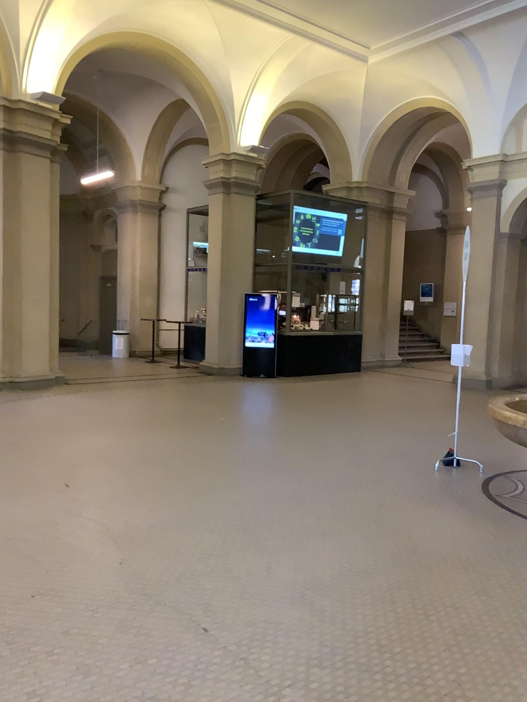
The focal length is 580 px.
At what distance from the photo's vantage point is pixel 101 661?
2600 millimetres

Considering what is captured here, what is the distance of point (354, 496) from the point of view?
4918 mm

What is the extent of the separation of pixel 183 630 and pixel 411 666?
3.54ft

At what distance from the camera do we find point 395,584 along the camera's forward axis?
342 centimetres

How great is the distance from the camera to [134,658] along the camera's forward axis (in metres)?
2.62

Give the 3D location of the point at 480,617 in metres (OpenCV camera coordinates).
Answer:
(1.15, 1.45, 3.10)

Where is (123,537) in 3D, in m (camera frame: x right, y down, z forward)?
(-0.93, 1.30, 3.91)

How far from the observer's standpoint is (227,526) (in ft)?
13.7

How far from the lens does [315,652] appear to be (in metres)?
2.71

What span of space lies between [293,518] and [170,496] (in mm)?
1042

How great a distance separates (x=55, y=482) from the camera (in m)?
4.92

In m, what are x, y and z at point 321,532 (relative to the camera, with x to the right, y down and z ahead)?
(0.42, 1.34, 4.16)

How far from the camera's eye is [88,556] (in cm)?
361

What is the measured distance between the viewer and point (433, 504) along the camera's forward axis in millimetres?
4777
